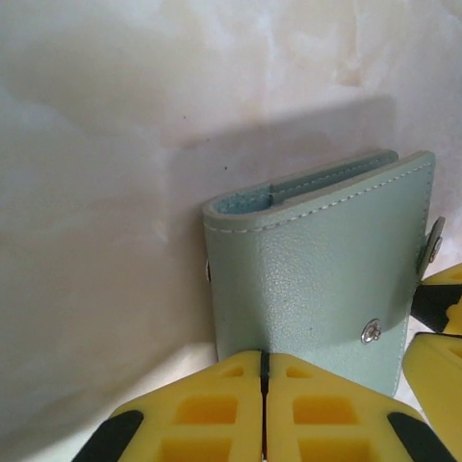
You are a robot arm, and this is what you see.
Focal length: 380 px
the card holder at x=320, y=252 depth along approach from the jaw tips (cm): 1.0
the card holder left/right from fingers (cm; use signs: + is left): -1.3
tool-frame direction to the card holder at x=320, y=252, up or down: up
